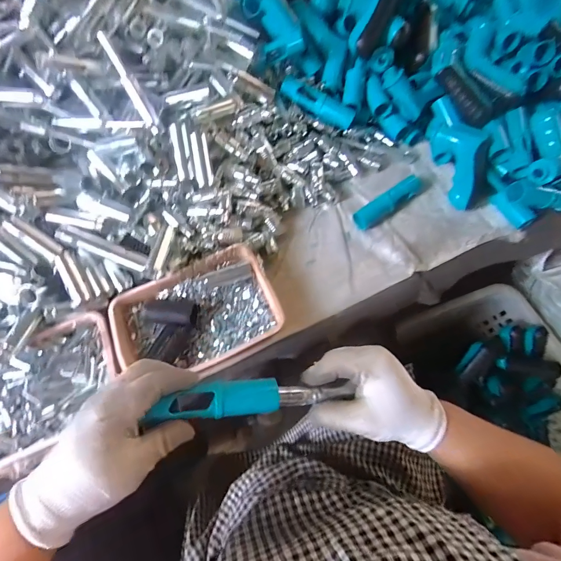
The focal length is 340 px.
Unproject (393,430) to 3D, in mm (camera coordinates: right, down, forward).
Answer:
(104, 138, 308)

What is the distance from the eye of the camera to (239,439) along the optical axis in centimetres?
88.1

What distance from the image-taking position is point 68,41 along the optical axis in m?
0.443

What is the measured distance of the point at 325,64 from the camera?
0.539 m

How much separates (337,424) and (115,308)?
0.310 meters

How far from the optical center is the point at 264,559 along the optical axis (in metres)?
0.266

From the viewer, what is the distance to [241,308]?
0.452 meters

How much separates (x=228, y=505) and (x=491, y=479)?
342 mm

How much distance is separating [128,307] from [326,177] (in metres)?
0.356

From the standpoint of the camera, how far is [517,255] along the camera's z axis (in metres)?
0.515

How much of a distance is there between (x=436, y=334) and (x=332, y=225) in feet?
2.330

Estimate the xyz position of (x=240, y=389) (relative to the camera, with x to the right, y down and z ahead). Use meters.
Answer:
(-0.037, 0.099, 0.305)

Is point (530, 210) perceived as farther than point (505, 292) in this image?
No

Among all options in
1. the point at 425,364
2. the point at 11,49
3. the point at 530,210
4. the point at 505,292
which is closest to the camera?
the point at 11,49

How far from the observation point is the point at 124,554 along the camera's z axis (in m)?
0.507

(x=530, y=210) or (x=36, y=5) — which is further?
(x=530, y=210)

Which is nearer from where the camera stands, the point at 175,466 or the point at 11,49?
the point at 11,49

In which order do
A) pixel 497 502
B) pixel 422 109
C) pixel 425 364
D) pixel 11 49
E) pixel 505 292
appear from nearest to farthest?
1. pixel 497 502
2. pixel 11 49
3. pixel 422 109
4. pixel 505 292
5. pixel 425 364

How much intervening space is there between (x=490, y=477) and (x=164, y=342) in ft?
1.206

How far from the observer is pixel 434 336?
3.478 feet

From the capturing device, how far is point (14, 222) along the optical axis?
41.4cm

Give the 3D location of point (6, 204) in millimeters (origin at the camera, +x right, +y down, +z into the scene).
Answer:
(-336, -93, 411)

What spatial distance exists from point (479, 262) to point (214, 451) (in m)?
0.751
